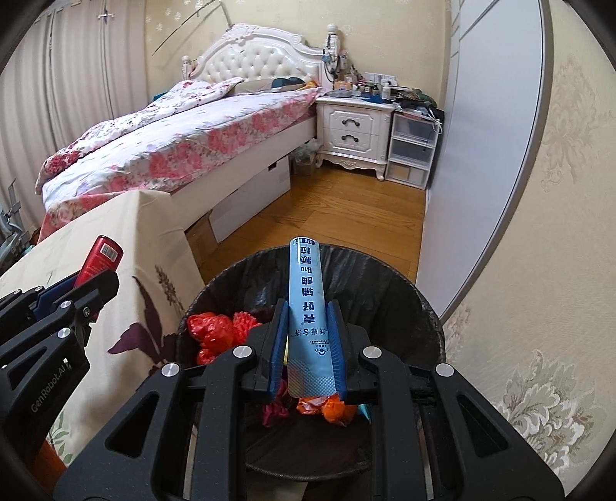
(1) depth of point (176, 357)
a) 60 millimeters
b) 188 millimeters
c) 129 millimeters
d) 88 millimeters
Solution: b) 188 millimeters
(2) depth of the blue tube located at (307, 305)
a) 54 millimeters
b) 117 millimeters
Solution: b) 117 millimeters
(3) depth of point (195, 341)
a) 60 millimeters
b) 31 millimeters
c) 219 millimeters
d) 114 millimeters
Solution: c) 219 millimeters
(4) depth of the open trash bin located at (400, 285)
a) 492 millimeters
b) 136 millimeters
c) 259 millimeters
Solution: c) 259 millimeters
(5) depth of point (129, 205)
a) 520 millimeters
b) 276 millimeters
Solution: b) 276 millimeters
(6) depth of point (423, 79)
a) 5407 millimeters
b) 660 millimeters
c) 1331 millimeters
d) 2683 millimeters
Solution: c) 1331 millimeters
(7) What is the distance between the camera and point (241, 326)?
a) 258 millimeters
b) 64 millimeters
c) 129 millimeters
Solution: a) 258 millimeters
